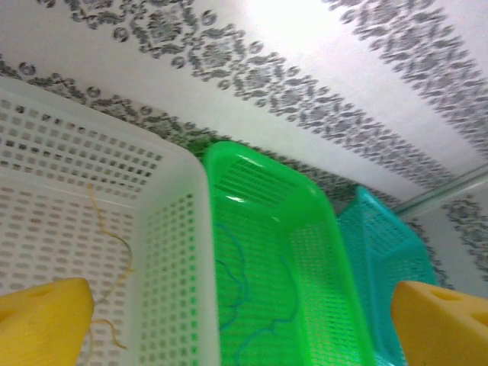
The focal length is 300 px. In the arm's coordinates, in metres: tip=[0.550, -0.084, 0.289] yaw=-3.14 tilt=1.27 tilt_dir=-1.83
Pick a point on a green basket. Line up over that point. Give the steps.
Green basket: at (290, 310)
Going straight down, the gripper lands: below the image
Gap right in the image ~ 0.310 m
Gap up in the image ~ 0.128 m
Image right, in the arm's axes = (cos(yaw), sin(yaw)) = (cos(-3.14), sin(-3.14)) = (-1.000, -0.002)
Image up, in the arm's axes = (-sin(yaw), cos(yaw)) = (0.002, -1.000)
Move = gap right * image right + gap up * image up = 0.310 * (-1.000, -0.002) + 0.128 * (0.002, -1.000) = (-0.310, -0.129) m
New position = tip + move = (0.550, -0.084) + (-0.310, -0.129) = (0.240, -0.213) m
Length of the move = sqrt((-0.310)**2 + (-0.129)**2) = 0.336 m
Lined up already (within 0.02 m)? 0.336 >= 0.02, so no
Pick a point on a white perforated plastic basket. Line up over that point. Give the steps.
White perforated plastic basket: at (59, 146)
Going straight down, the gripper lands: below the image
Gap right in the image ~ -0.074 m
Gap up in the image ~ 0.193 m
Image right, in the arm's axes = (cos(yaw), sin(yaw)) = (cos(-3.14), sin(-3.14)) = (-1.000, -0.002)
Image up, in the arm's axes = (-sin(yaw), cos(yaw)) = (0.002, -1.000)
Move = gap right * image right + gap up * image up = -0.074 * (-1.000, -0.002) + 0.193 * (0.002, -1.000) = (0.074, -0.193) m
New position = tip + move = (0.550, -0.084) + (0.074, -0.193) = (0.624, -0.277) m
Length of the move = sqrt(0.074**2 + (-0.193)**2) = 0.207 m
Lined up already (within 0.02 m)? 0.207 >= 0.02, so no
